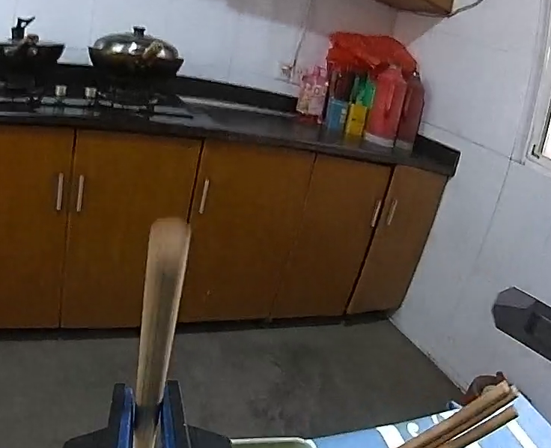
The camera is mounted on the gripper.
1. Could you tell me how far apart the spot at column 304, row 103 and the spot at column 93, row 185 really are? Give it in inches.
Estimated: 44.4 in.
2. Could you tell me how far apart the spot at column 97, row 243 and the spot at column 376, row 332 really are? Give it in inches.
Estimated: 53.6 in.
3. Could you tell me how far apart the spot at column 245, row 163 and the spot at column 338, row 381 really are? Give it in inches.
Estimated: 33.8 in.
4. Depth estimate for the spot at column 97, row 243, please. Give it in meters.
About 1.314 m from the camera.
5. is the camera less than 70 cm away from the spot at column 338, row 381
nope
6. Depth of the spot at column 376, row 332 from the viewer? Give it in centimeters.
The spot at column 376, row 332 sits about 210.6 cm away.
